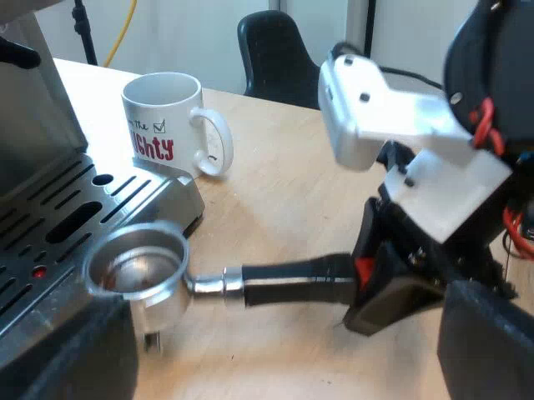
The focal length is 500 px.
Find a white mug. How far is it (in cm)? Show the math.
Pixel: (168, 117)
Edge pixels: (130, 137), (223, 117)
Size in the image = √((223 − 130)² + (137 − 117)²) = 95 px
Real size ≈ 10.2 cm
Depth = focal length × real size ÷ size in the image = 500 × 10.2 ÷ 95 = 53.7 cm
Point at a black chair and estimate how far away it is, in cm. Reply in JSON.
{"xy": [275, 50], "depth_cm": 109.0}
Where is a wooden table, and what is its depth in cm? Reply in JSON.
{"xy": [284, 183], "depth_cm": 54.9}
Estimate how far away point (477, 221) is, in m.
0.250
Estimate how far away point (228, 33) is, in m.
1.330
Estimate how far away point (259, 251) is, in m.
0.465
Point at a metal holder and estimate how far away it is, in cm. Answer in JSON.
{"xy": [138, 271], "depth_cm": 32.0}
